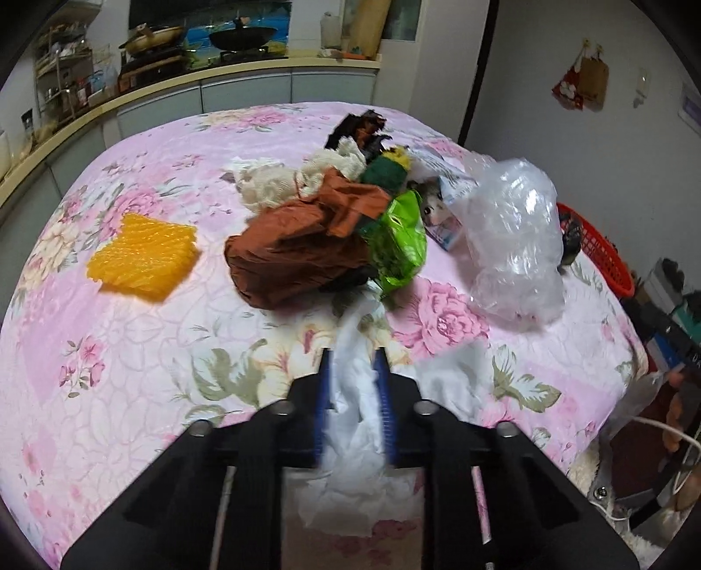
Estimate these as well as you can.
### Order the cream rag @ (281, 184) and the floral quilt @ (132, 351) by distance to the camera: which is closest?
In the comparison between the cream rag @ (281, 184) and the floral quilt @ (132, 351), the closer to the camera is the floral quilt.

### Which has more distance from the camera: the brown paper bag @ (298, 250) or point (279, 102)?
As for point (279, 102) and the brown paper bag @ (298, 250), the farther away is point (279, 102).

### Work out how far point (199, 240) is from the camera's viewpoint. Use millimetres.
The distance from the camera to point (199, 240) is 175mm.

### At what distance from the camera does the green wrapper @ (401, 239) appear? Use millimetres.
Along the camera's viewing axis, the green wrapper @ (401, 239) is 128mm out.

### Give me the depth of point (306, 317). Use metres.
The depth of point (306, 317) is 0.144m.

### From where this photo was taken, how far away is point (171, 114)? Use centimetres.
Point (171, 114) sits 69.2cm from the camera.

